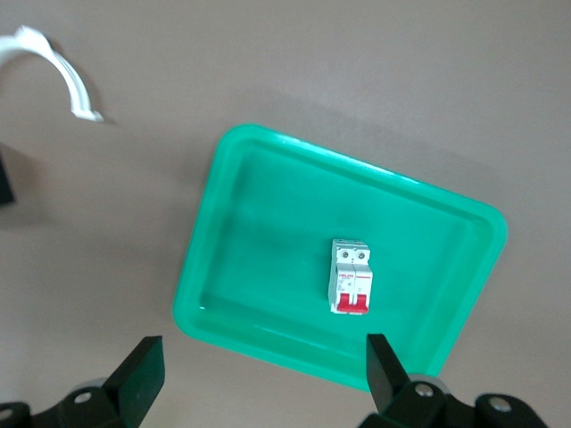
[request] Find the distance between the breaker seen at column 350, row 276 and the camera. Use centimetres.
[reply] Its depth is about 36 centimetres.
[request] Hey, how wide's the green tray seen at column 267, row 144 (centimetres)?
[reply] 33 centimetres wide.
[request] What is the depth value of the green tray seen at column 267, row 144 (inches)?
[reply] I'd estimate 15 inches.
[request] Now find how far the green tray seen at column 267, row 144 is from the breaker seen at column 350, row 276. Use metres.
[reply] I get 0.17 metres.
